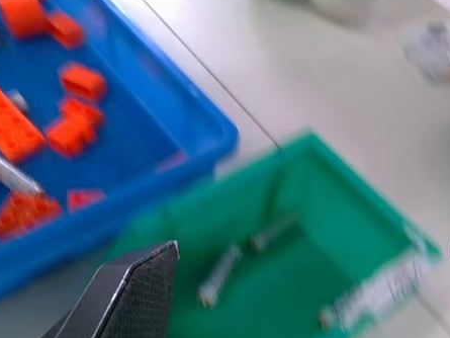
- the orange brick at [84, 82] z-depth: 32.5 cm
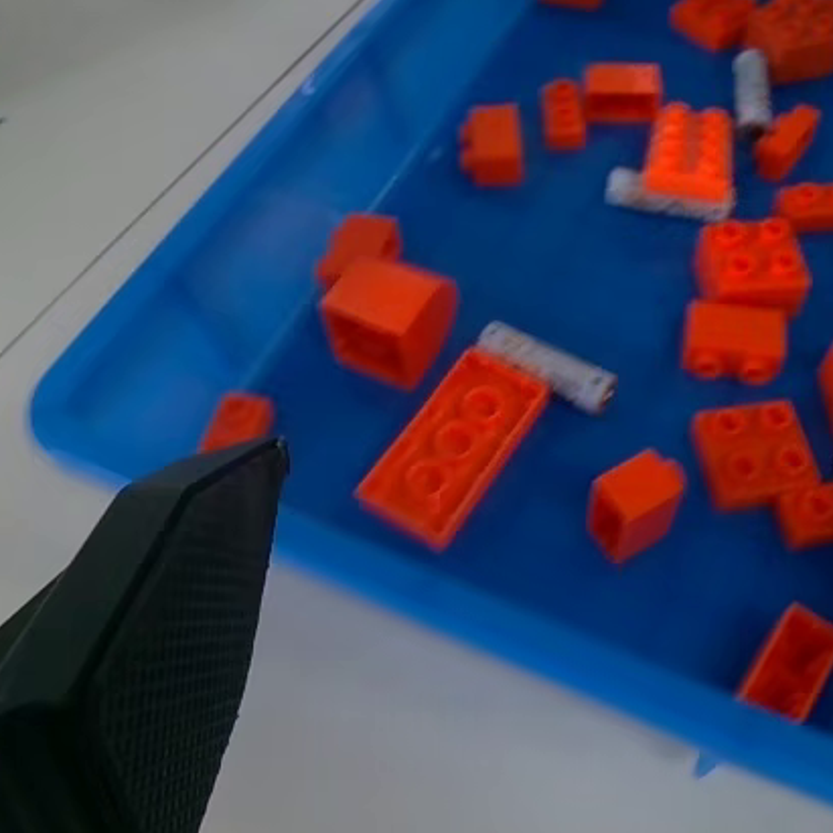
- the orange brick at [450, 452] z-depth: 23.8 cm
